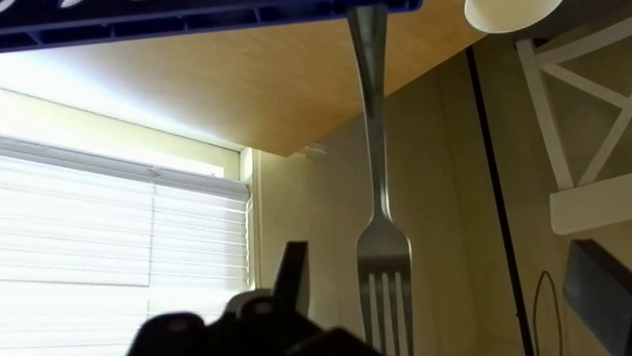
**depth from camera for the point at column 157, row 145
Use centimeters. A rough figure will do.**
87 cm

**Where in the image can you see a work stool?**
work stool not visible

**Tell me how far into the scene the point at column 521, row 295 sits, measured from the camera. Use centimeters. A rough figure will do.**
110 cm

